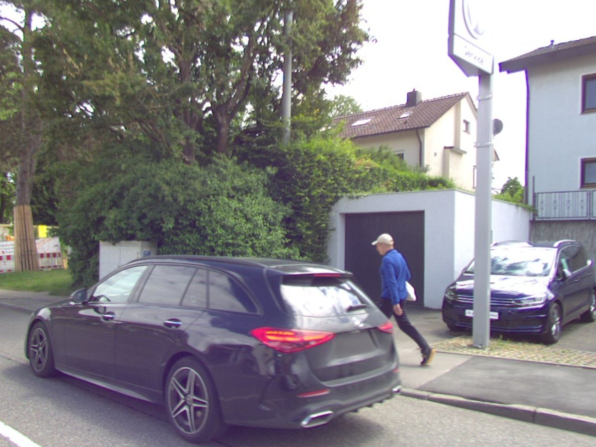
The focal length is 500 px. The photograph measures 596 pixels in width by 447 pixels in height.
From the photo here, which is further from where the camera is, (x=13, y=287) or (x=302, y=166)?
(x=13, y=287)

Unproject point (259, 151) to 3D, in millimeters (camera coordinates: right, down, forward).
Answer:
(-1108, -1988, 13995)

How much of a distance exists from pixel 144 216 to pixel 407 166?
10.6 metres

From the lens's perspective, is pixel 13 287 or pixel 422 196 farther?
pixel 13 287

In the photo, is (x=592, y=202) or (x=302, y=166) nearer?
(x=302, y=166)

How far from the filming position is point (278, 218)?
505 inches

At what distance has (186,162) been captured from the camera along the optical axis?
11.6 metres

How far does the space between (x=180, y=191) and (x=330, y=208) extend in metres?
4.82

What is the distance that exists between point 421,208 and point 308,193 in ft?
9.76

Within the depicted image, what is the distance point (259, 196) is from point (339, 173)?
308cm

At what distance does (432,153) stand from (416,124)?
1.84m

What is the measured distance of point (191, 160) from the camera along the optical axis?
41.6 feet

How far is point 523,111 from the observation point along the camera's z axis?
64.1 feet

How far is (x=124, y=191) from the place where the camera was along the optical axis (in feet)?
39.3

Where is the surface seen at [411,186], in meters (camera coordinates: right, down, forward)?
(3.24, -1.04, 14.75)

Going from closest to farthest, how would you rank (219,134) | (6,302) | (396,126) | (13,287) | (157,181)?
1. (157,181)
2. (6,302)
3. (219,134)
4. (13,287)
5. (396,126)

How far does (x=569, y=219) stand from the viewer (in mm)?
16705

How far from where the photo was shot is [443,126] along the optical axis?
28571 mm

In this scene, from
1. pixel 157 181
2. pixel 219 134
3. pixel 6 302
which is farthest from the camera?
pixel 219 134

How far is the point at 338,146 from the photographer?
1463 cm

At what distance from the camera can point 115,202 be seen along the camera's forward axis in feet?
44.3

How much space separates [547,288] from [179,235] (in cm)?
757

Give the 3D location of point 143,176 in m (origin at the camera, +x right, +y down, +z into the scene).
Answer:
(-3.64, -1.08, 11.42)
